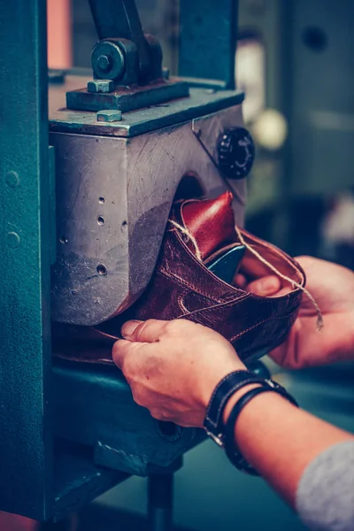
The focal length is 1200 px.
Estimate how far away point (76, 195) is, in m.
1.027
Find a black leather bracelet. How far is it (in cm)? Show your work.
Pixel: (232, 422)
Opposite edges: (230, 460), (266, 385)
Size in pixels = √((266 - 230)² + (460 - 385)²) = 83 px
Real size ≈ 7.0 cm
Distance from the camera = focal length × real size / size in pixels = 1200 × 7.0 / 83 = 101.2 cm
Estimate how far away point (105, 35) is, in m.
1.100
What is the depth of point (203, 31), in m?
1.286
